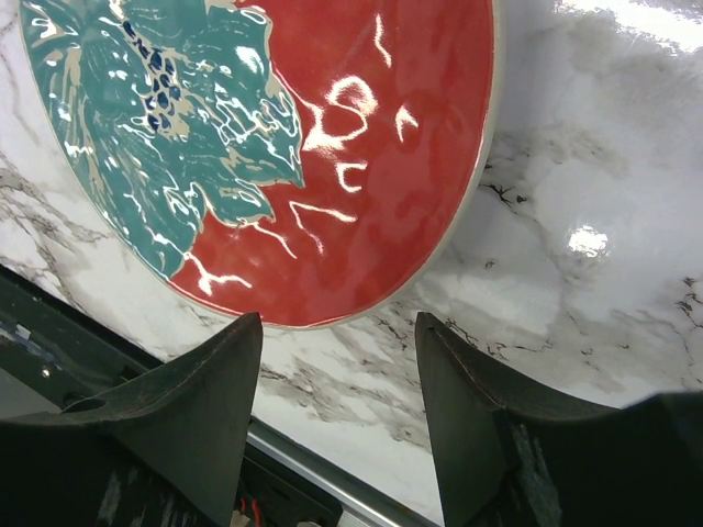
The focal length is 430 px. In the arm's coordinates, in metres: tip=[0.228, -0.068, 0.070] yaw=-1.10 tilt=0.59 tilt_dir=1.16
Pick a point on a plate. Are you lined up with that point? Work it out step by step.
Plate: at (281, 154)
Spot straight below the gripper: (372, 281)
Offset right in the picture ≈ -0.047 m
Offset up in the picture ≈ 0.047 m
Picture right, in the arm's axes = (cos(yaw), sin(yaw)) = (cos(-1.10), sin(-1.10)) = (0.454, -0.891)
Picture up, in the arm's axes = (-sin(yaw), cos(yaw)) = (0.891, 0.454)
Move = offset right × picture right + offset up × picture up = -0.047 × (0.454, -0.891) + 0.047 × (0.891, 0.454) = (0.021, 0.063) m
Goal = tip + move = (0.228, -0.068) + (0.021, 0.063) = (0.249, -0.005) m
Distance to move = √(0.021² + 0.063²) = 0.066 m
Lined up (within 0.02 m)? 0.066 ≥ 0.02, so no
